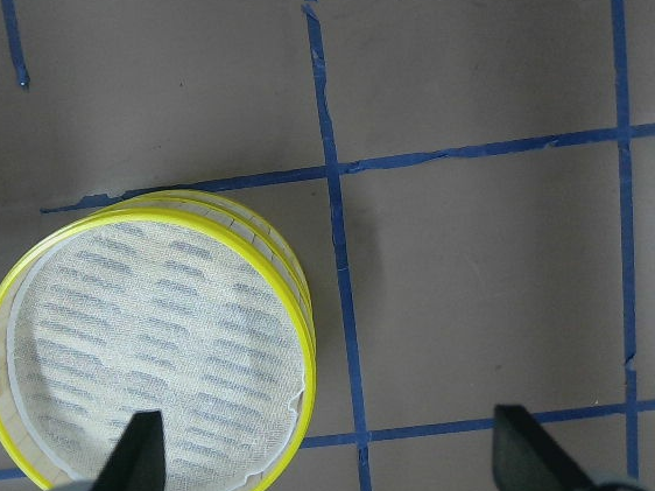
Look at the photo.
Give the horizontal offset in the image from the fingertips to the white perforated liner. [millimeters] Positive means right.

-114

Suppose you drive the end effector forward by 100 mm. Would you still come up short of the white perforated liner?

Yes

